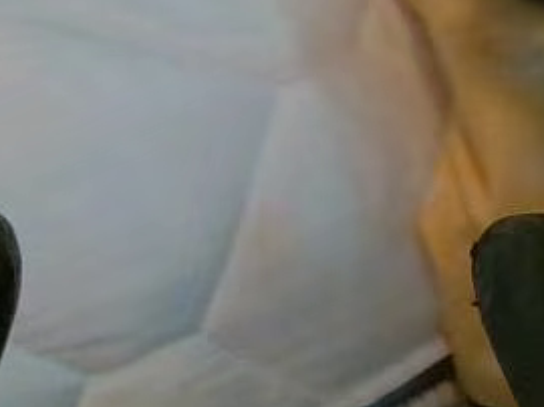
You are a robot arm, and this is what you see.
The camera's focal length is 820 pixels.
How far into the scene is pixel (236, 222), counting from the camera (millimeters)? Maybe 248 millimeters.
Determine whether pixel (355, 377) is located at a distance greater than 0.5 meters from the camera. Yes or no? no
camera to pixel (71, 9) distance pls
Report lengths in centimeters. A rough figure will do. Roughly 27 centimeters.
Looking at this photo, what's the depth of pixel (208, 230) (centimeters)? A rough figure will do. The depth is 25 centimeters.
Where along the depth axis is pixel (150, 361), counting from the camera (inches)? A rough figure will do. Roughly 9 inches.
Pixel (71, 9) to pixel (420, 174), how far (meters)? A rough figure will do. Straight line: 0.13 meters.
